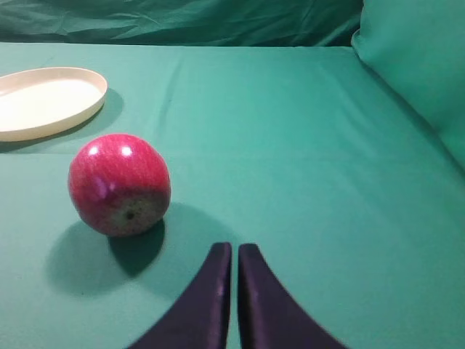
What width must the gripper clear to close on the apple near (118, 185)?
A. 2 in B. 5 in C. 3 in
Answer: C
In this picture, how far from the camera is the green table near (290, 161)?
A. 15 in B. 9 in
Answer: A
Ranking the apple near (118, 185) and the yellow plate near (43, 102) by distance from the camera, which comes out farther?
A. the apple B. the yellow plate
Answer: B
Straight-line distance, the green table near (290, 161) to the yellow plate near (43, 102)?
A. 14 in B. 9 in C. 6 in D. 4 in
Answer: A
